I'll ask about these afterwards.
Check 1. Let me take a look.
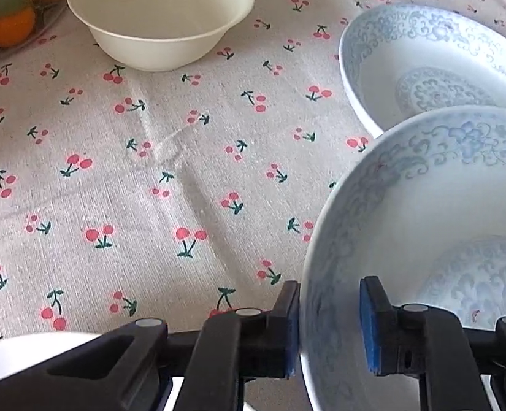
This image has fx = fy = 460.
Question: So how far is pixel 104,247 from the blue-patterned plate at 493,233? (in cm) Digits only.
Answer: 17.3

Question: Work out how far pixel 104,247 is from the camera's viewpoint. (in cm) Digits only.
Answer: 19.7

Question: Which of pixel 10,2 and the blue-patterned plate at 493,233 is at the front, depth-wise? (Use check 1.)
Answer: blue-patterned plate at 493,233

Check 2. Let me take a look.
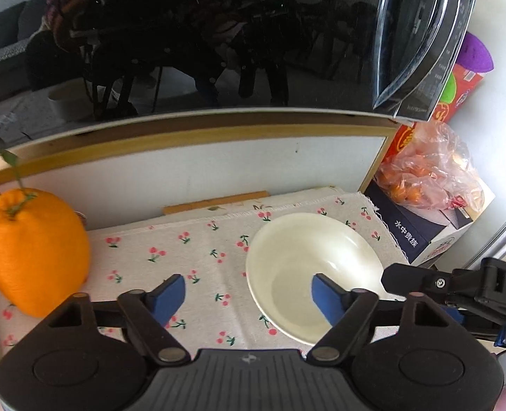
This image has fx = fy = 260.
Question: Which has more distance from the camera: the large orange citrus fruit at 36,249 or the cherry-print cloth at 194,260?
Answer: cherry-print cloth

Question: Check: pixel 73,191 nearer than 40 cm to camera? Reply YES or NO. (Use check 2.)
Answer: YES

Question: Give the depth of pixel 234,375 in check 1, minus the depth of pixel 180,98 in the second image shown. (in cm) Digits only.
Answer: -6.3

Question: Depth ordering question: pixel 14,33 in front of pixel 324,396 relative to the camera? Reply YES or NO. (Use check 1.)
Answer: NO

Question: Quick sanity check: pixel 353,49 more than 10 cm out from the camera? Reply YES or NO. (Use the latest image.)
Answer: YES

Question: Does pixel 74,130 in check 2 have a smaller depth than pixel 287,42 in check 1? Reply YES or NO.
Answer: YES

